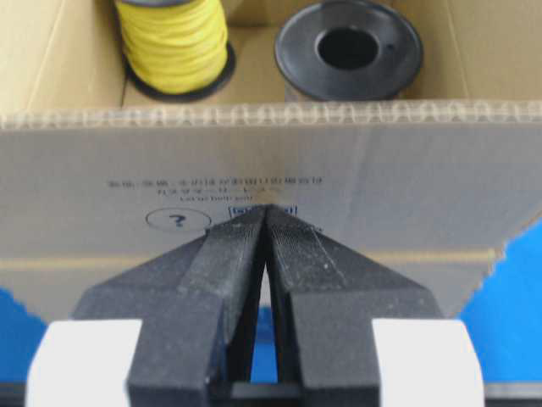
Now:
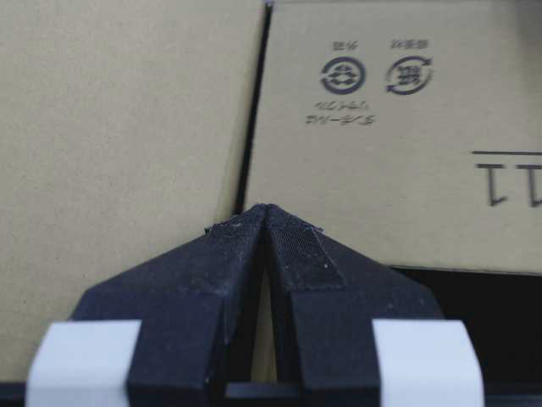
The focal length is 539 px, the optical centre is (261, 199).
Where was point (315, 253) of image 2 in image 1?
on the gripper
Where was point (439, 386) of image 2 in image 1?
moved
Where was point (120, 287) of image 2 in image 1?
on the gripper
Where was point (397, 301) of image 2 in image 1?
on the gripper
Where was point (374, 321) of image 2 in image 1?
on the gripper
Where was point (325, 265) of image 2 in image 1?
on the gripper
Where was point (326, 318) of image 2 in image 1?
on the gripper
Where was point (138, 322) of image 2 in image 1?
on the gripper
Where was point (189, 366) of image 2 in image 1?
on the gripper
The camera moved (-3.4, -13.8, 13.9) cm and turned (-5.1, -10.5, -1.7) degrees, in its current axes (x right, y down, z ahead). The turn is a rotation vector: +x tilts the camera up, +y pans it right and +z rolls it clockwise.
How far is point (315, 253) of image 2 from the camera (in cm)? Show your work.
Match in image 1: it moves with the camera, so can't triangulate
Estimated depth ≈ 10.0 cm
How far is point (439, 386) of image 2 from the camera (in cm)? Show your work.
Match in image 1: it moved, so can't triangulate
Estimated depth ≈ 6.3 cm
